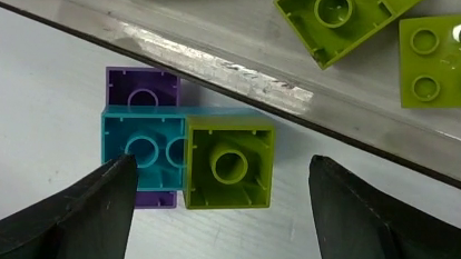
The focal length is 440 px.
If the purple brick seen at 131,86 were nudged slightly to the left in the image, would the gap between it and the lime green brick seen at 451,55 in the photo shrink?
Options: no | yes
no
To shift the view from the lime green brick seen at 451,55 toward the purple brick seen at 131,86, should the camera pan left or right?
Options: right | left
left
